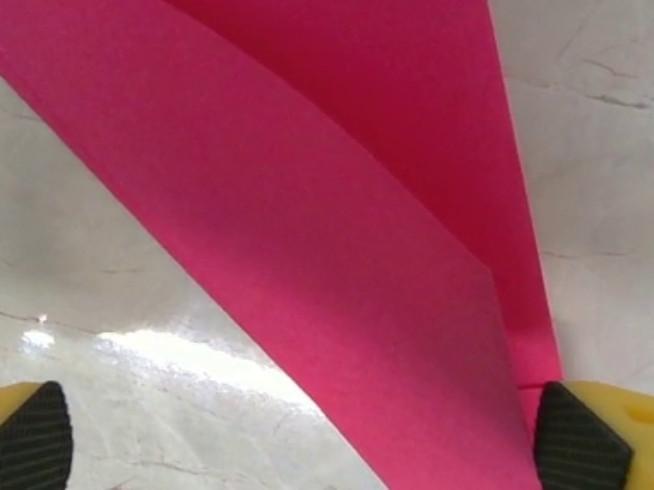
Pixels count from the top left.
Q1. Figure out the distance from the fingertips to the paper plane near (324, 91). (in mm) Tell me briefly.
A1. Distance is 47 mm.

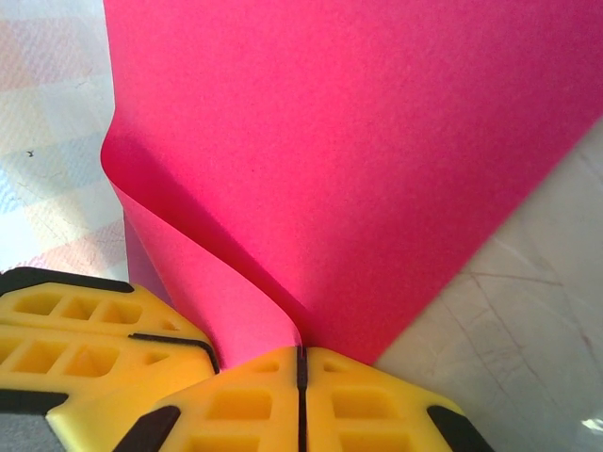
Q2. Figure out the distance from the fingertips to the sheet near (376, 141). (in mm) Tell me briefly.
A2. Distance is 61 mm.

